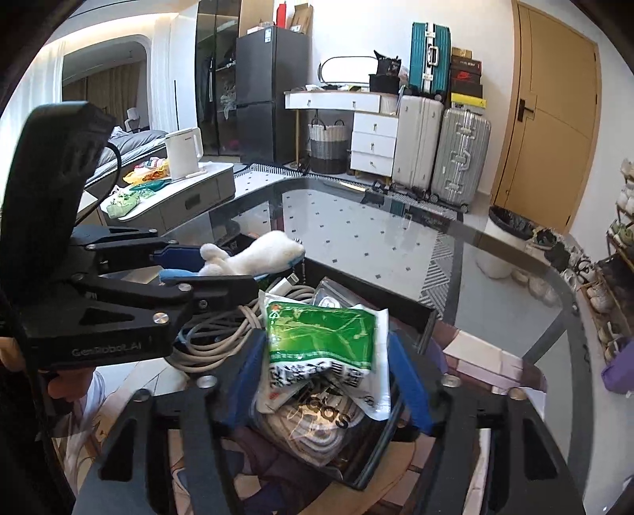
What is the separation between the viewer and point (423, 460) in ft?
0.422

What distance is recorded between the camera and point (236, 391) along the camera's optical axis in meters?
0.071

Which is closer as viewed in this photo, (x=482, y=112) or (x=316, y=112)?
(x=482, y=112)

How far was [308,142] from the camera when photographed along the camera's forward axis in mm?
2093

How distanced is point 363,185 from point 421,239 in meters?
1.551

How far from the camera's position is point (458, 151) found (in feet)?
4.358

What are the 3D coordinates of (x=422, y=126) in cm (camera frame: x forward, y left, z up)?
(136.7, -64.3, 102.0)

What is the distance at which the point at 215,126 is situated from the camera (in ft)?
7.395

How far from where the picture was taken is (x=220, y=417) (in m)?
0.059

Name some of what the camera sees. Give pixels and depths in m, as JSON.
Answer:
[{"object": "toy", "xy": [258, 257], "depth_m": 0.155}, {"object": "green-and-white packet", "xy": [320, 336], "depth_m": 0.122}, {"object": "tray", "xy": [375, 290], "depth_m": 0.161}]

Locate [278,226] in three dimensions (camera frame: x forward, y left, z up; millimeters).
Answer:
(384, 81, 78)

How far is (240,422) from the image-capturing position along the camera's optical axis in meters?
0.066

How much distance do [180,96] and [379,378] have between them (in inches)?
143.98

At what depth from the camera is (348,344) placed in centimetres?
12.3

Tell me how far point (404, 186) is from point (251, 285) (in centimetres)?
183.9

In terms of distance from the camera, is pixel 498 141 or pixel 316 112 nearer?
pixel 498 141

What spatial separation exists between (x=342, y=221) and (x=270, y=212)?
5.19 inches

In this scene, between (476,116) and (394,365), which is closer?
(394,365)
